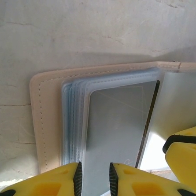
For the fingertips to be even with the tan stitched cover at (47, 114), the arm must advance 1.1 cm.
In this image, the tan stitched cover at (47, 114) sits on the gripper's left.
